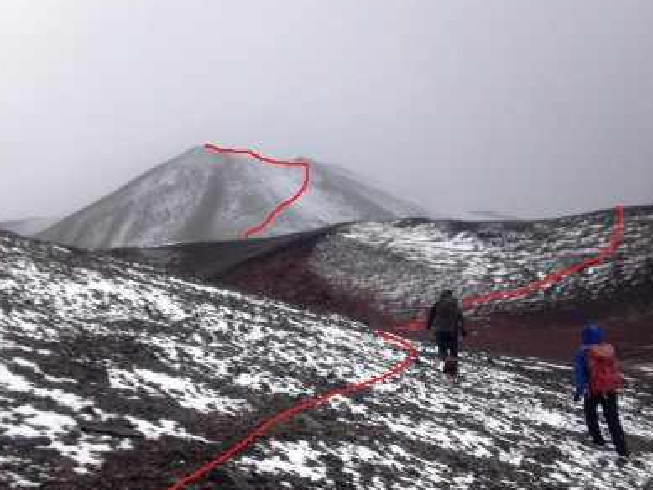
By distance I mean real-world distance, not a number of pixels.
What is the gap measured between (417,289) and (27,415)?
40.2m

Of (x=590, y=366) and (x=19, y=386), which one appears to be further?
(x=590, y=366)

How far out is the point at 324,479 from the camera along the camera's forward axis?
928 cm

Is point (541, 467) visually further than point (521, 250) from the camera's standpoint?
No

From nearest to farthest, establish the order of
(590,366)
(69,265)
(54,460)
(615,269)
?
(54,460) < (590,366) < (69,265) < (615,269)

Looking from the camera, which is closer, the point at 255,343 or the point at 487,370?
the point at 255,343

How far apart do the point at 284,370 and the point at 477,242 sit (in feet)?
141

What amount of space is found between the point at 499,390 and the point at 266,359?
25.7ft

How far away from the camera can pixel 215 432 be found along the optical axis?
33.9 ft

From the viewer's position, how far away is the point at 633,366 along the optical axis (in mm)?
31987

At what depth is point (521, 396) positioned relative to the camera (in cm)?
1910

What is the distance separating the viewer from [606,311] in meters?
43.0

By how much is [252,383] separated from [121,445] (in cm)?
507

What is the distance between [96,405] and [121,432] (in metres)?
1.05

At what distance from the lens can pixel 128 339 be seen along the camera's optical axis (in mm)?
14453

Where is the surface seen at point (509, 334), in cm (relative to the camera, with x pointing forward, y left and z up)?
(3985, -1159, -574)

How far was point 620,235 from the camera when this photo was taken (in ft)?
172

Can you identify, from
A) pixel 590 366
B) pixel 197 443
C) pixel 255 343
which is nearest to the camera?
pixel 197 443

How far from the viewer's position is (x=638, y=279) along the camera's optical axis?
151 ft

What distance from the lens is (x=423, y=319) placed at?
40837 millimetres

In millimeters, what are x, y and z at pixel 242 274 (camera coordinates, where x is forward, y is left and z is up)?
(54820, 7550, -2659)

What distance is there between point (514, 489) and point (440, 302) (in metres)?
9.29

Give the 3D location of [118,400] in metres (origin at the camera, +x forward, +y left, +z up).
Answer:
(10.62, 3.66, -2.73)
